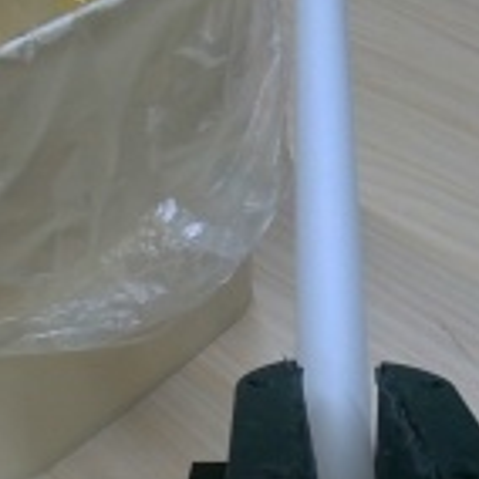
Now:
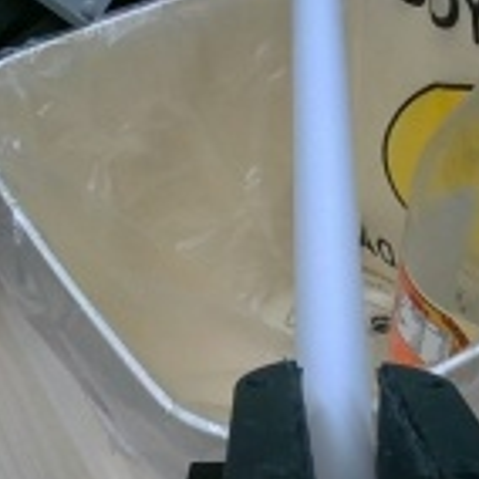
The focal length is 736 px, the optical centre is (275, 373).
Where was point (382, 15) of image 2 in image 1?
out of view
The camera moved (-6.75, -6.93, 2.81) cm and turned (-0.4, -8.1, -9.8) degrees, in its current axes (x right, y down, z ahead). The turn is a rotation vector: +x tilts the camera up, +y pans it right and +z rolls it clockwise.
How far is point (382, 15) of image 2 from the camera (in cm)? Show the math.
Same point in image 1: out of view, so can't triangulate
Estimated depth ≈ 25.0 cm
